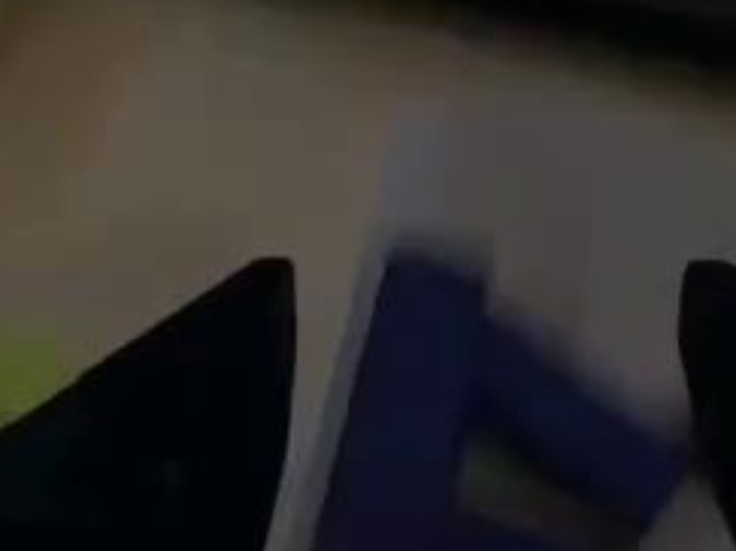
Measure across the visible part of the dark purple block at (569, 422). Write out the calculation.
Real size ≈ 1.8 cm
Endpoints: (538, 466), (592, 393)
Size in the image = √((592 − 538)² + (466 − 393)²) = 91 px
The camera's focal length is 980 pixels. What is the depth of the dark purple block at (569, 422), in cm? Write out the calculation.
Distance = focal length × real size / size in the image = 980 × 1.8 / 91 = 19.4 cm
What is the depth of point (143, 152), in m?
0.255
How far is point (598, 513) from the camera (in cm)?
19.1
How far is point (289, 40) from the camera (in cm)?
28.8
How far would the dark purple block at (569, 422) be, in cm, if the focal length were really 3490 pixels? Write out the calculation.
Distance = focal length × real size / size in the image = 3490 × 1.8 / 91 = 69.0 cm
